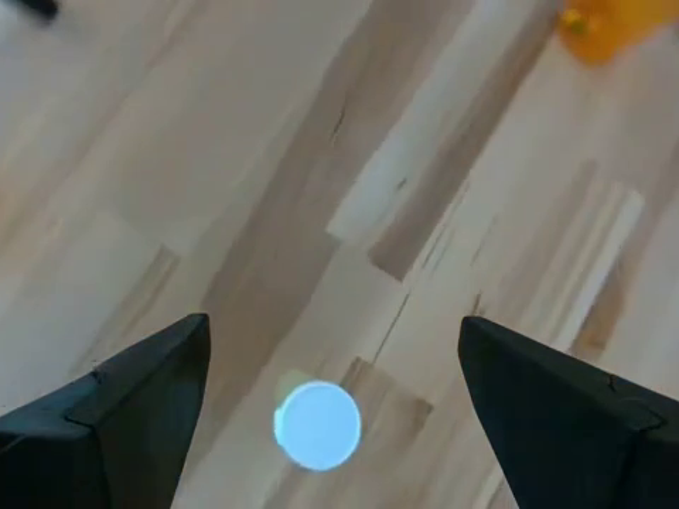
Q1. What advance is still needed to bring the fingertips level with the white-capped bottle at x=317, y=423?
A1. 6.7 cm

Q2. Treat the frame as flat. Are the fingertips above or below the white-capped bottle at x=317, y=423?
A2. above

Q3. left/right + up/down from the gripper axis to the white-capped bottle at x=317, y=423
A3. left: 0.4 cm, then down: 8.1 cm

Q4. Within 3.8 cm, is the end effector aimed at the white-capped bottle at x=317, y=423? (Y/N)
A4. N

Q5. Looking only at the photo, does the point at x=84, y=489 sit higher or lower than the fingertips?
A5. lower

